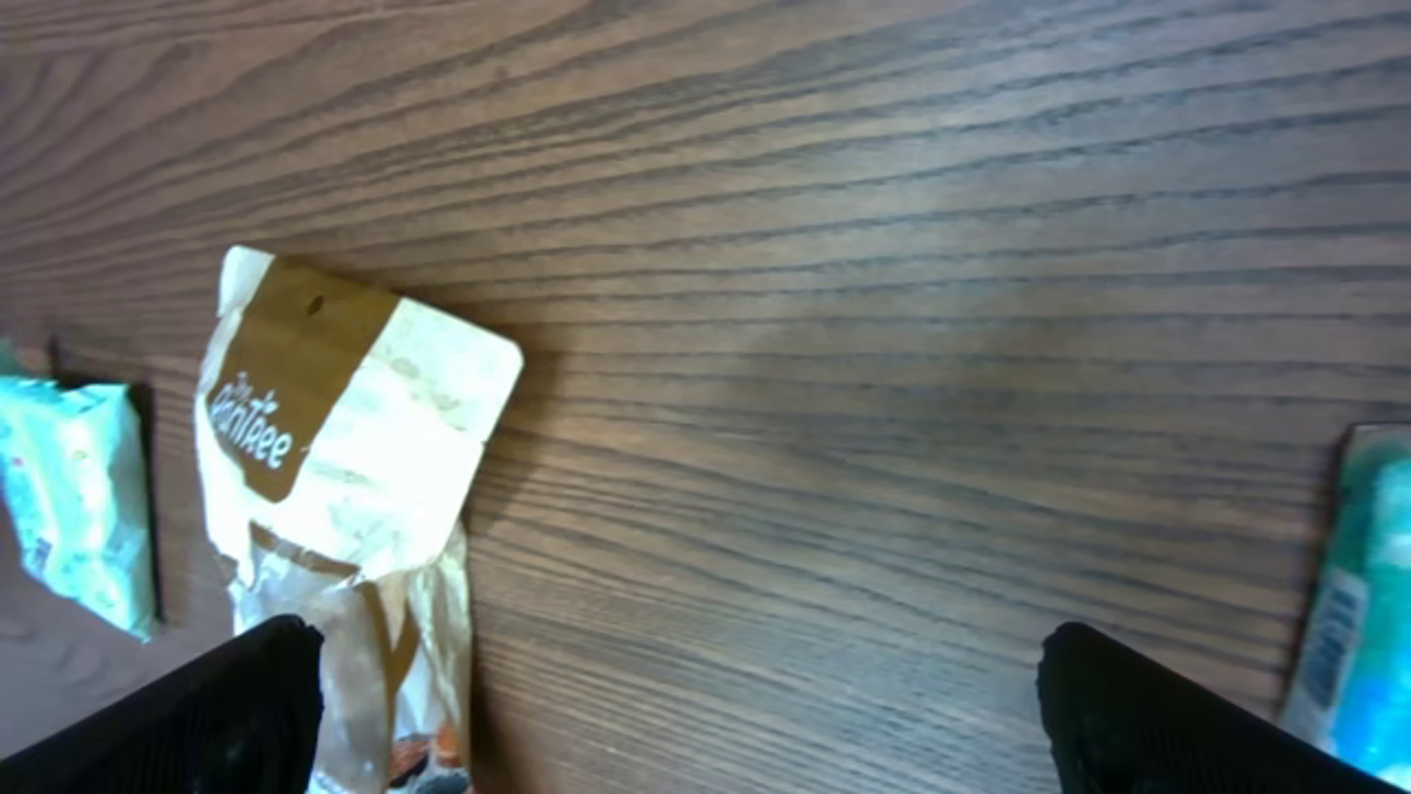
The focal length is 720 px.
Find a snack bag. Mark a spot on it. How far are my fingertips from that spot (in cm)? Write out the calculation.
Where the fingertips would meet: pixel (697, 656), depth ≈ 9.5 cm
Snack bag: pixel (356, 384), depth ≈ 19.9 cm
Forward = object depth - fingertip depth = 19.9 - 9.5 = 10.4 cm
Right of the fingertips ≈ -9.5 cm
Down from the fingertips ≈ -3.7 cm
Total distance = sqrt(forward^2 + right^2 + down^2) = sqrt(10.4^2 + (-9.5)^2 + (-3.7)^2) = 14.6 cm
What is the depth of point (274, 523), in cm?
19.5
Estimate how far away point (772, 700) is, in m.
0.214
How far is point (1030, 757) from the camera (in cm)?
18.7
